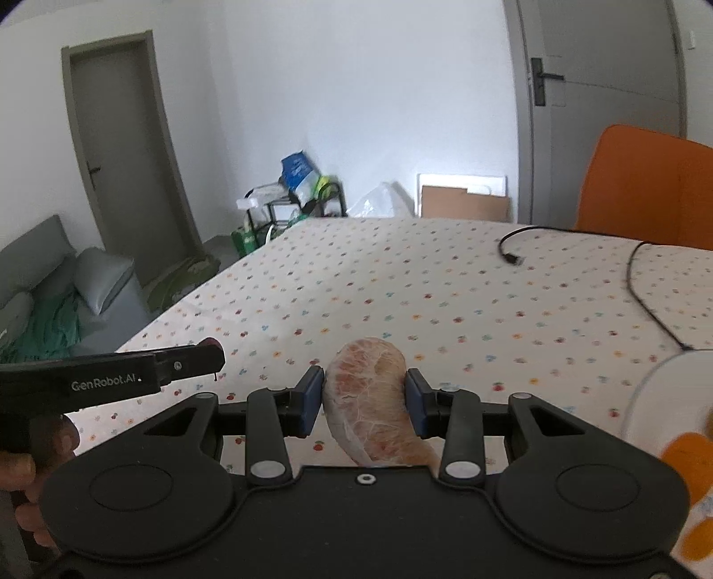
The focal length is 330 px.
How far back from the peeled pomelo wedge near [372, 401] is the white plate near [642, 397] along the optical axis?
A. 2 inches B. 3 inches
A.
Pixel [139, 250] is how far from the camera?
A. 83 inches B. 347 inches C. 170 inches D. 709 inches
A.
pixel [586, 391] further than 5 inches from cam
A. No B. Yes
B.
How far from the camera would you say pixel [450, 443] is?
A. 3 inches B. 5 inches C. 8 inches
A.
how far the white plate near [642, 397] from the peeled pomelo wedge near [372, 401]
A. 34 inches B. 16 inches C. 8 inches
C.
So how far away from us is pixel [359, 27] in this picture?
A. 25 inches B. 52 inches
B.
